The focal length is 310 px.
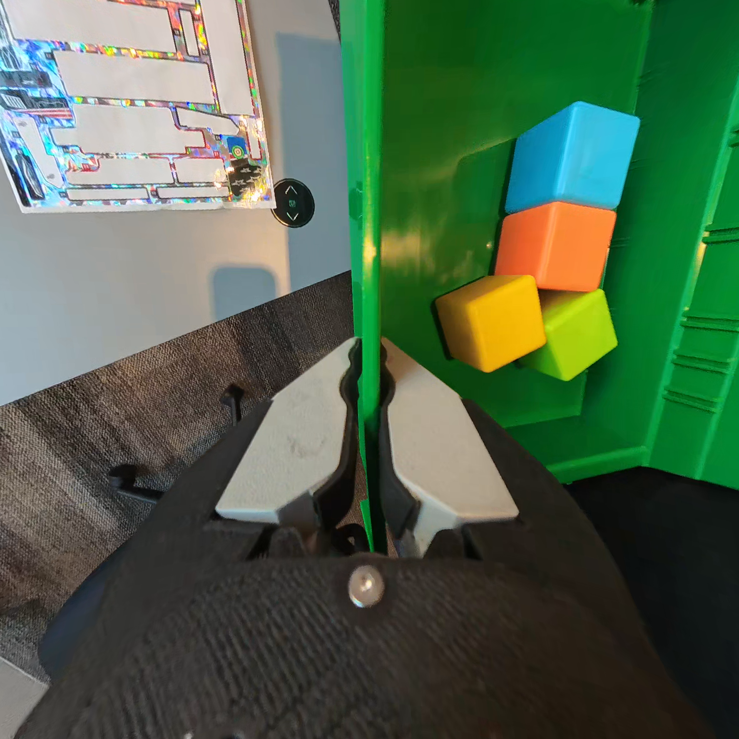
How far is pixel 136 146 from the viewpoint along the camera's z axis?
0.676 feet

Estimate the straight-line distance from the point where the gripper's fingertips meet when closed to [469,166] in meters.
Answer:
0.118

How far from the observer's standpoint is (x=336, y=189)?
0.252 metres

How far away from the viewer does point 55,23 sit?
0.586 ft

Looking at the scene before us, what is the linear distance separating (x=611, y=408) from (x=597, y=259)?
11.4cm

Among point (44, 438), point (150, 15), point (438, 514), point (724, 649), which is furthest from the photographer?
point (44, 438)

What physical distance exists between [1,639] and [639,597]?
1.660m

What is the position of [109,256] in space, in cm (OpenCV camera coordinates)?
(-18.5, -8.1, 22.1)

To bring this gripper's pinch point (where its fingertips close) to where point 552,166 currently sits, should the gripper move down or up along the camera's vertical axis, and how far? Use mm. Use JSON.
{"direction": "up", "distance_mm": 85}

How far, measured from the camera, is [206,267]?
0.240 metres

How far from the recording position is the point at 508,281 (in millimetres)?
164

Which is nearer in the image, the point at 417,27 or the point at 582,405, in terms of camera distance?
the point at 417,27

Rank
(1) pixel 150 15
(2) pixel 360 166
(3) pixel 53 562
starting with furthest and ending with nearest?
(3) pixel 53 562 > (1) pixel 150 15 > (2) pixel 360 166

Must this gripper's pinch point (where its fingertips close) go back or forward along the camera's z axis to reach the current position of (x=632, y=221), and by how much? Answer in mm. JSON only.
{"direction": "forward", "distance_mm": 46}

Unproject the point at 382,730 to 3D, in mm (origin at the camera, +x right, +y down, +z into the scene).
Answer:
(2, 43, 37)

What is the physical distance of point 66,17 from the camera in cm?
17.9

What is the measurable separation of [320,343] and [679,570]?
2.935ft

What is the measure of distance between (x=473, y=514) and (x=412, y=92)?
195 mm

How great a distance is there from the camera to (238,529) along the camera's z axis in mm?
62

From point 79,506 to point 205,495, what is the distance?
122.4 centimetres

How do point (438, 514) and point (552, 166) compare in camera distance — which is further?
point (552, 166)

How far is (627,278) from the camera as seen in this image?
0.205 meters

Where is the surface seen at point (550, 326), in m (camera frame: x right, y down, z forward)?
(0.101, -0.024, 0.173)

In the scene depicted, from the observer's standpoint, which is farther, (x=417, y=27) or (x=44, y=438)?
(x=44, y=438)

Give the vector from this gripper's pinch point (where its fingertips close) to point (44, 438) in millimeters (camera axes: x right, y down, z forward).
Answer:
(-866, 200, 675)

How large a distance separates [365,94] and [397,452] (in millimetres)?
92

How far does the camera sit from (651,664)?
4.5cm
